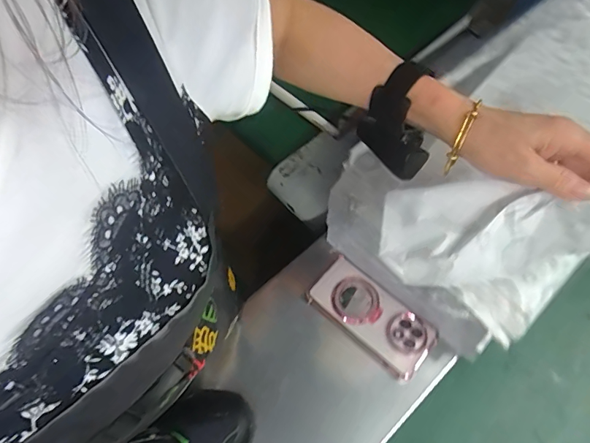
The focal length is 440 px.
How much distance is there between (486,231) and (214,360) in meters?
0.363

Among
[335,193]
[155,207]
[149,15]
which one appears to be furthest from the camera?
[335,193]

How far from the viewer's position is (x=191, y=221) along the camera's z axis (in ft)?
0.882

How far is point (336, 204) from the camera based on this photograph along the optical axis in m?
0.565

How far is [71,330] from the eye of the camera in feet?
0.705

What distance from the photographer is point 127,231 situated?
0.228 metres

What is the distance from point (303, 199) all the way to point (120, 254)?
539 mm

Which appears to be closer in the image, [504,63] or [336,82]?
[336,82]

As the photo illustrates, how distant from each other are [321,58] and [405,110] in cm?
8.7

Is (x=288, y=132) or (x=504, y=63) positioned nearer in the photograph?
(x=504, y=63)

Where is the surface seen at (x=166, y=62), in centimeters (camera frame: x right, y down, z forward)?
(-6.8, -8.4, 23.0)

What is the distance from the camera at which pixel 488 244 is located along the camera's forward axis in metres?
0.336

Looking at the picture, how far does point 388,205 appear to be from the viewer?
1.216 feet

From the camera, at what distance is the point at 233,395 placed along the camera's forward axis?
0.481 metres

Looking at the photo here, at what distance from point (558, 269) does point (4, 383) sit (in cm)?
53.3

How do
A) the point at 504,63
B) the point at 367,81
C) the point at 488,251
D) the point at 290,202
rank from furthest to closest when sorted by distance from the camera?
1. the point at 290,202
2. the point at 504,63
3. the point at 367,81
4. the point at 488,251

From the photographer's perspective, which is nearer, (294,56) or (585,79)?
(294,56)

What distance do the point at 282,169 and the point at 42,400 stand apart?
58.5cm

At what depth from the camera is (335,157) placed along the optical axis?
78.6cm

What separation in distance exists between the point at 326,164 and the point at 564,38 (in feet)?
1.405

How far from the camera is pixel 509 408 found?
553 millimetres

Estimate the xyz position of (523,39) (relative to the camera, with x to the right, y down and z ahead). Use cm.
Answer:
(36.1, -28.7, 68.8)

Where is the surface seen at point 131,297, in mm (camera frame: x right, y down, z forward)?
(-89, 42, 238)
